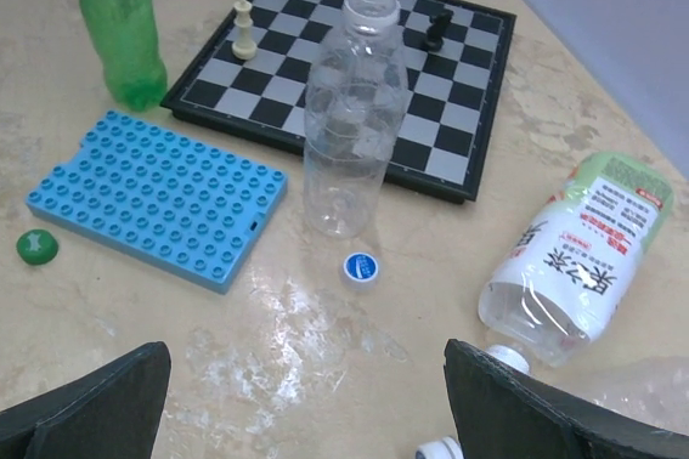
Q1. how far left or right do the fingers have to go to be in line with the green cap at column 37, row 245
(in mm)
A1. In the left-right direction, the green cap at column 37, row 245 is displaced from the claw by 221 mm to the left.

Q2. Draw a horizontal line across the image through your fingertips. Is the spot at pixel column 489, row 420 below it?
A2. Yes.

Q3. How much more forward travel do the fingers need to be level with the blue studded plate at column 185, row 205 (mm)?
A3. Moving straight along its axis, the tool tip reaches the level of the blue studded plate at column 185, row 205 after 237 mm.

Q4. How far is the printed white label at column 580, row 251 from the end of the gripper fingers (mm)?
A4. The gap from the gripper tips to the printed white label at column 580, row 251 is around 278 mm.

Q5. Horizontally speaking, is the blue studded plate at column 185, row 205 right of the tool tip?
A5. no

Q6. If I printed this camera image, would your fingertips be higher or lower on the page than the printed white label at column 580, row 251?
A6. The fingertips are lower in the camera image.

